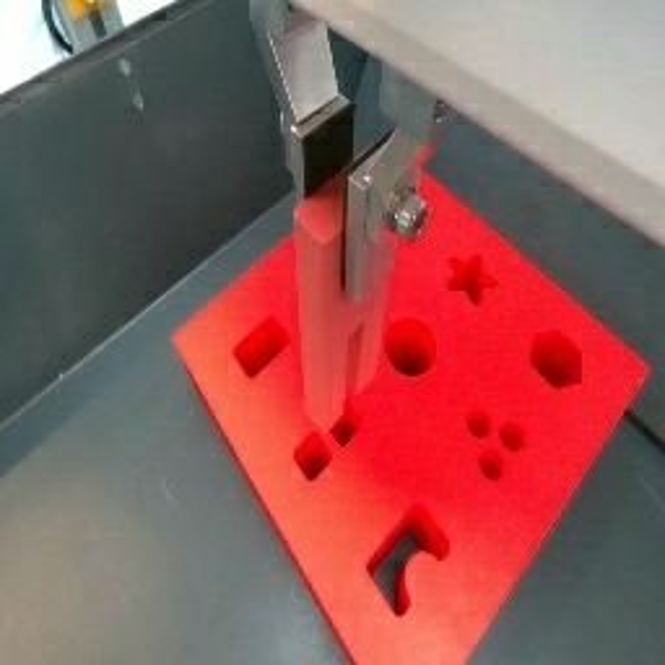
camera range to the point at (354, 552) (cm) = 22.1
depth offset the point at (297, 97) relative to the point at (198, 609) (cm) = -13.2
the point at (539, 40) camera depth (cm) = 6.3
